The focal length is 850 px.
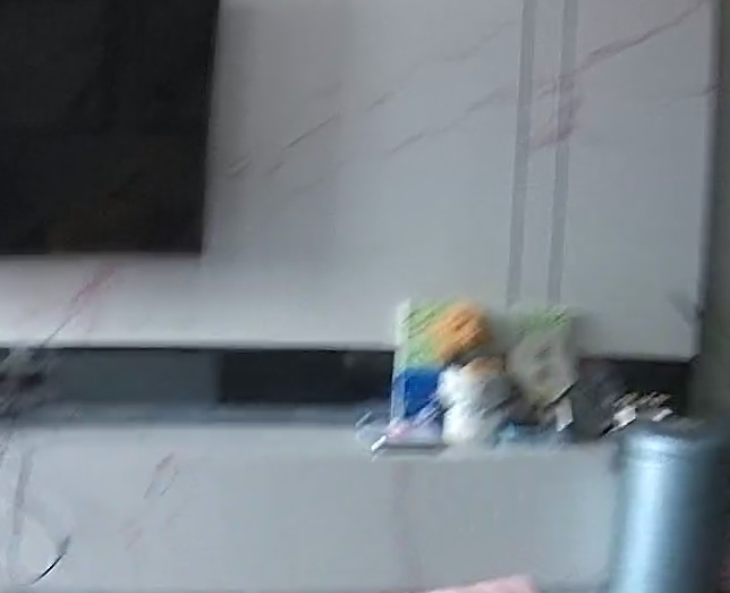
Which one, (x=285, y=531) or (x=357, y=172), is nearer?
(x=285, y=531)

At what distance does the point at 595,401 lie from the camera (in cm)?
190.8

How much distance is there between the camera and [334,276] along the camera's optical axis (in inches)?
75.23

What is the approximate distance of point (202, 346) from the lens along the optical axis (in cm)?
189.5

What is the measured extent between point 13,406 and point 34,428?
14.4 centimetres

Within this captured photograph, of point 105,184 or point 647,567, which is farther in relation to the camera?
point 105,184

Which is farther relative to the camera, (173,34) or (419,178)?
(419,178)

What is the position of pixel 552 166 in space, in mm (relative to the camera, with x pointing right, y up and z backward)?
(429, 312, -1943)

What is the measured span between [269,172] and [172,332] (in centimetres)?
41.3

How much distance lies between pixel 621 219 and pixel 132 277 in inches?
44.85

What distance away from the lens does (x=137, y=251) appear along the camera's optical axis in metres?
1.765

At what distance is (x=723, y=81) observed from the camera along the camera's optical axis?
1974 mm

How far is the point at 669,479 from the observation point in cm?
153.7

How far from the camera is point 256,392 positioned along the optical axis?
1.916m

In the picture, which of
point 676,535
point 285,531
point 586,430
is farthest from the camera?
point 586,430

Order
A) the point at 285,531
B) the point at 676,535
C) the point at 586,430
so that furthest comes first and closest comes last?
the point at 586,430 → the point at 285,531 → the point at 676,535

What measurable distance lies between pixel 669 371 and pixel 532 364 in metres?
0.388

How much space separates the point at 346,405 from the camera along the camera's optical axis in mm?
1938

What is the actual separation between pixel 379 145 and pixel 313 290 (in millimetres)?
357

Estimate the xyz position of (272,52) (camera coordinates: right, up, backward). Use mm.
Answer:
(-216, 554, -1868)

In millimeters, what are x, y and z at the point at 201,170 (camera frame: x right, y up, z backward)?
(-346, 271, -1765)

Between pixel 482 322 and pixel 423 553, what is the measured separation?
1.700ft

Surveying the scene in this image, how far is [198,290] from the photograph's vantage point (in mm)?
1883
